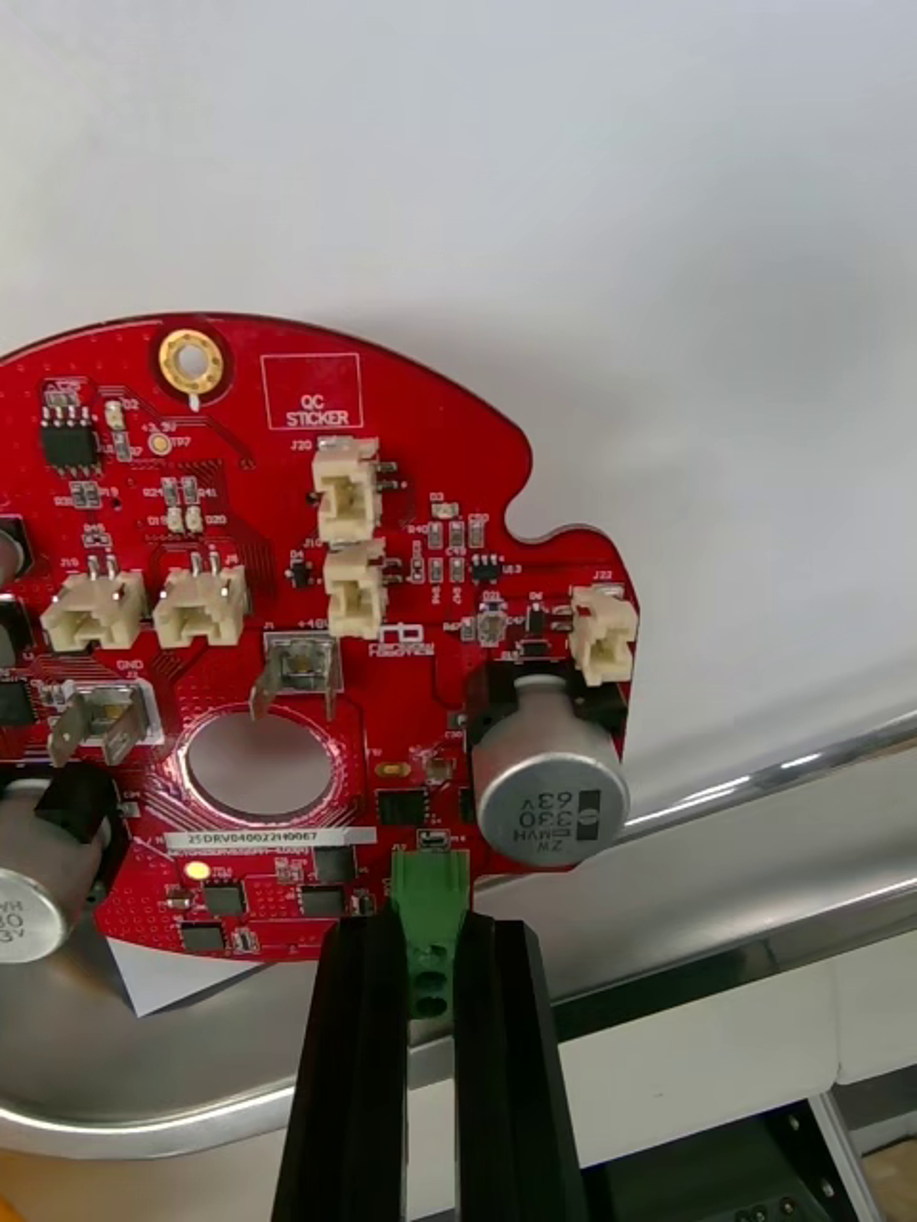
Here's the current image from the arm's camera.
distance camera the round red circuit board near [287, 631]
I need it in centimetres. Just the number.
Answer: 9.8
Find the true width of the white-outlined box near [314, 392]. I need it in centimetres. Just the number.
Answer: 1.1
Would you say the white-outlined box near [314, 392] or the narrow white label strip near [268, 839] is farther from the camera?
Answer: narrow white label strip
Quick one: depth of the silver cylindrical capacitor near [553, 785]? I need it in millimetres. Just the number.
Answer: 90
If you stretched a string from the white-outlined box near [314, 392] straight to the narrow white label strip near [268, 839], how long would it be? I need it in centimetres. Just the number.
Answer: 6.6
